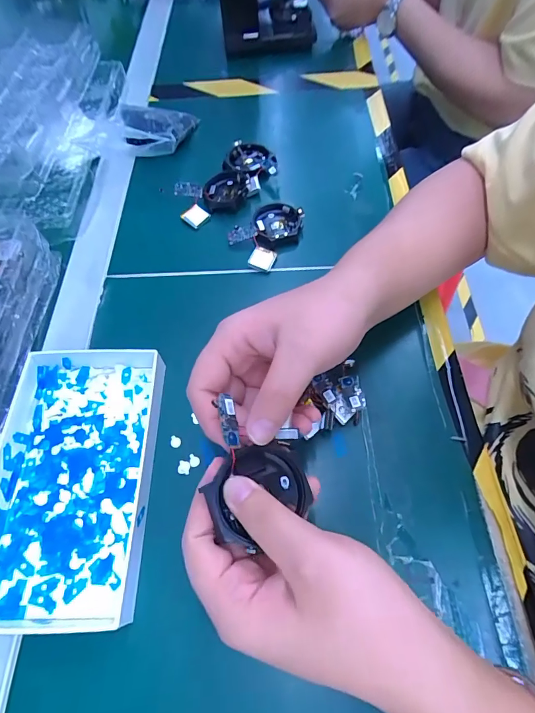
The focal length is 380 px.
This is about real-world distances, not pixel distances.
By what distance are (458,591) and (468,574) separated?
0.039 ft

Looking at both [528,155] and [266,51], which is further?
[266,51]

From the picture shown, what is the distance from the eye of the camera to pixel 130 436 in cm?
27.9

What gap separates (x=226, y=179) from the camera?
407mm

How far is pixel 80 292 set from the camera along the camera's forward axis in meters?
0.358

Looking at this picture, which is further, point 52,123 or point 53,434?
point 52,123

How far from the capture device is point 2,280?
0.307 meters

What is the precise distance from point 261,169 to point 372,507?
343 mm

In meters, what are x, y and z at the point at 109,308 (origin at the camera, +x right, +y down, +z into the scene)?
(-0.142, -0.043, 0.341)

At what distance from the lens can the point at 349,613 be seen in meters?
0.142

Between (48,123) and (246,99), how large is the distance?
0.789ft

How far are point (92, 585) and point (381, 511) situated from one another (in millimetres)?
189

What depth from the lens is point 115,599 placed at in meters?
0.230

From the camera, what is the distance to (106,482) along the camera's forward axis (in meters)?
0.263

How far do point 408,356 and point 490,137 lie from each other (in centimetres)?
18.1

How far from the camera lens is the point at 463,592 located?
22.8cm

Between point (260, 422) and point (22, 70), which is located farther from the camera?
point (22, 70)

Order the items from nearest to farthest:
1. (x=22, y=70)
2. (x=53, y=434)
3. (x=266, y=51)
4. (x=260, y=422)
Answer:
(x=260, y=422), (x=53, y=434), (x=22, y=70), (x=266, y=51)

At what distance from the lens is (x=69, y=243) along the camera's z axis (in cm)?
38.0

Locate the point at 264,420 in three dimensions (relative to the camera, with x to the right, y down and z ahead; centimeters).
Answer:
(-0.1, 3.2, 19.1)

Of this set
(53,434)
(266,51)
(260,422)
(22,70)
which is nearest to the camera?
(260,422)

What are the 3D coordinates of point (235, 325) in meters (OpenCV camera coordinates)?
(-0.018, -0.017, 0.210)

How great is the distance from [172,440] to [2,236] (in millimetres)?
238
